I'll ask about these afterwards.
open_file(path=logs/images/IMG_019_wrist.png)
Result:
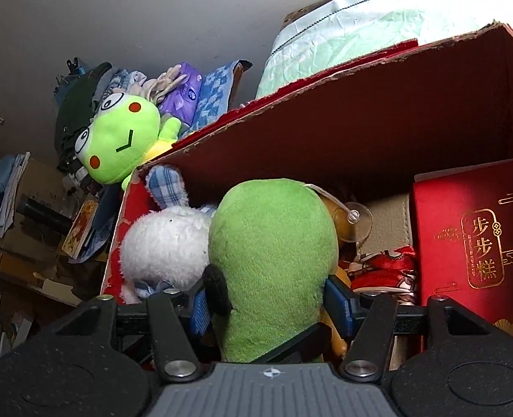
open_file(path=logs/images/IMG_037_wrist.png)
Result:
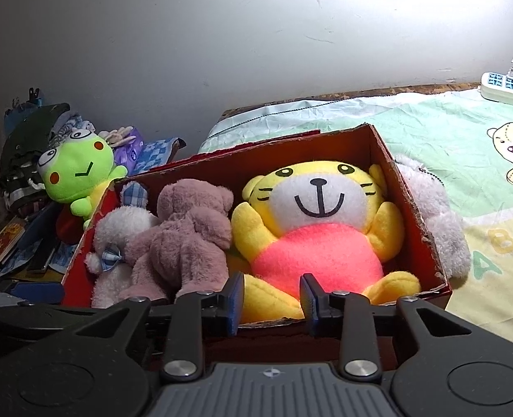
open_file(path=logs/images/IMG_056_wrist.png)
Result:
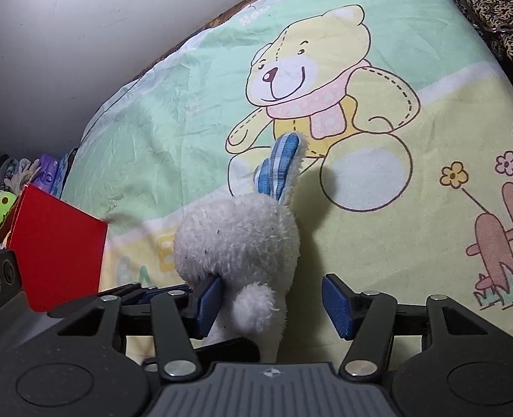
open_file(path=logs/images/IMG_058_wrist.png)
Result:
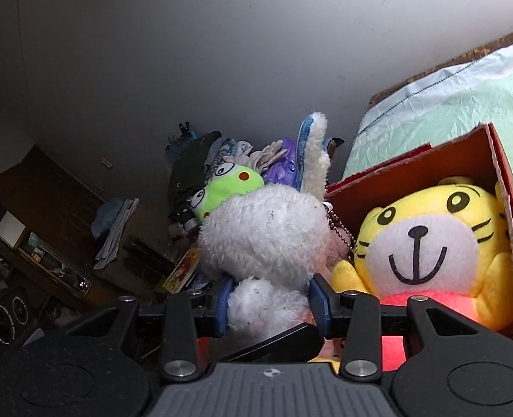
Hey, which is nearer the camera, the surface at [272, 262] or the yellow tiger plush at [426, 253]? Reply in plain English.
The surface at [272, 262], by the look of it.
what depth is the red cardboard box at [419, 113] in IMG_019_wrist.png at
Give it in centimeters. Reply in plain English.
The depth is 15.5 centimetres.
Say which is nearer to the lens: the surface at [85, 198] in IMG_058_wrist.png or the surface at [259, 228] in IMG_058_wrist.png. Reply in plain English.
the surface at [259, 228] in IMG_058_wrist.png
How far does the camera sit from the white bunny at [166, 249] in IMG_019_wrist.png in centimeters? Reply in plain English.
Somewhere near 19.3 centimetres.
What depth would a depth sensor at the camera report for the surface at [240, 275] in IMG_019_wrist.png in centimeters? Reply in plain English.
I'd estimate 12.8 centimetres.
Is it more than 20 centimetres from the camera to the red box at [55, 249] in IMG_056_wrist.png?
Yep.
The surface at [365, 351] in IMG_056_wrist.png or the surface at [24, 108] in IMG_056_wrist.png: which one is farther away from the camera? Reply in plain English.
Probably the surface at [24, 108] in IMG_056_wrist.png.
